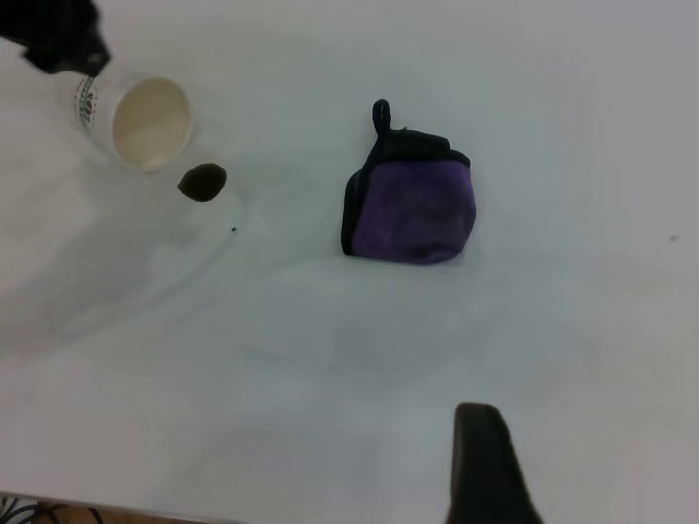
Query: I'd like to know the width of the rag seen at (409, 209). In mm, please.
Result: roughly 114 millimetres
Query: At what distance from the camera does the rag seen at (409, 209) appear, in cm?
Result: roughly 56 centimetres
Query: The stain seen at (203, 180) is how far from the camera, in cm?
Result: roughly 62 centimetres
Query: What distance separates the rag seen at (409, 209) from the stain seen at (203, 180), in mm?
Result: roughly 197 millimetres
